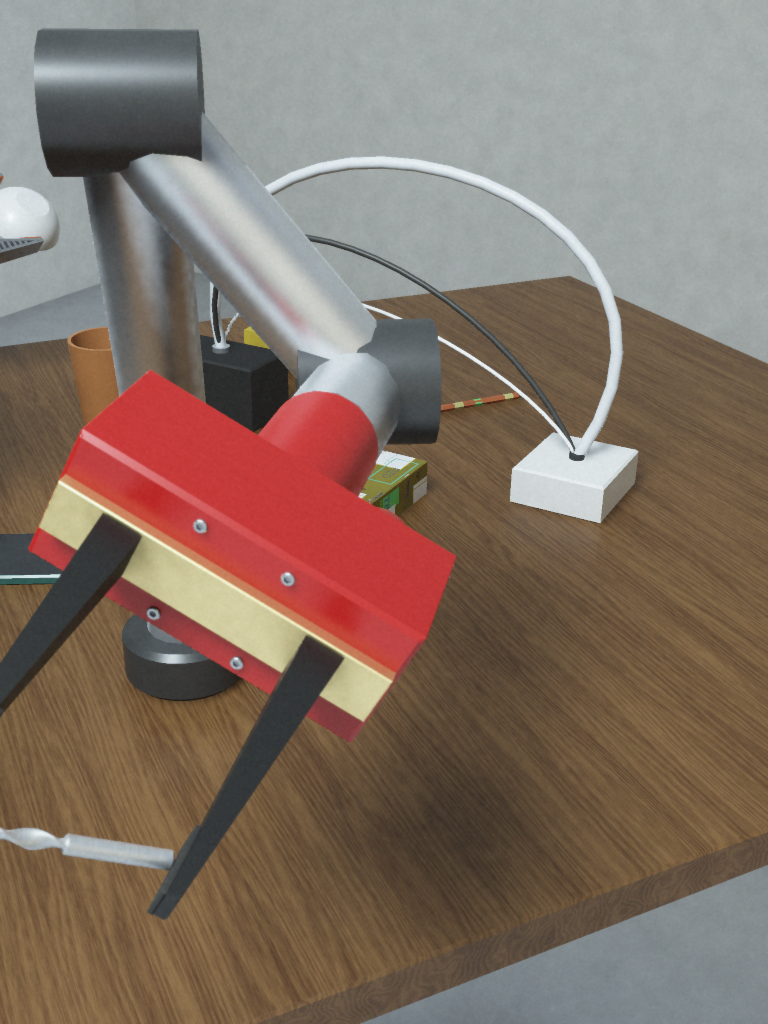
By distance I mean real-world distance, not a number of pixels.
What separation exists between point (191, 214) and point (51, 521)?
0.181 metres

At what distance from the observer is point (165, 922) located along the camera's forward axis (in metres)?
0.586

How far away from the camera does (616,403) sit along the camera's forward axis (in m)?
1.228

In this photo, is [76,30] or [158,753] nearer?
[76,30]

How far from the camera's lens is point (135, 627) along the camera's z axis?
76.4 centimetres

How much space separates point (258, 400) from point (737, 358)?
0.576 m

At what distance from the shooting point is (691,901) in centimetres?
168.0

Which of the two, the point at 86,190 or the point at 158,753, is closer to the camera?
the point at 86,190

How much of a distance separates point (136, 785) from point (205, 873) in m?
0.085

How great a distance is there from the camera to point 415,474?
99.9 centimetres

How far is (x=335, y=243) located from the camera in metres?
1.031

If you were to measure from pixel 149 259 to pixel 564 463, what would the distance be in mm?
526

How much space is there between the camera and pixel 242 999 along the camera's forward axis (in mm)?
545

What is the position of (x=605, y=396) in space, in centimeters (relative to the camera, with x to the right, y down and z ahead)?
(18.5, -9.7, 99.2)

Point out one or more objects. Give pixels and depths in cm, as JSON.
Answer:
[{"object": "pencil", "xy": [480, 402], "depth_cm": 121.3}]

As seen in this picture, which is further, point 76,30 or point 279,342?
point 279,342

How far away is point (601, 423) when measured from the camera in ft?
3.278

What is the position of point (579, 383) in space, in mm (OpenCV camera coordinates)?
(211, -139, 1280)
